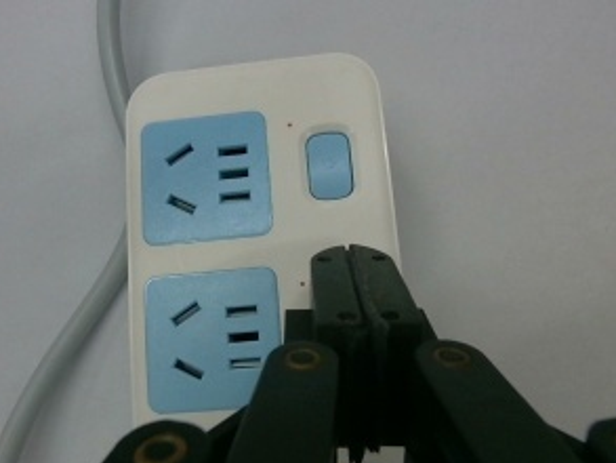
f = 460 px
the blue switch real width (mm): 11
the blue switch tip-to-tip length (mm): 18
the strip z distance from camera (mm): 117
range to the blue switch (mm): 120
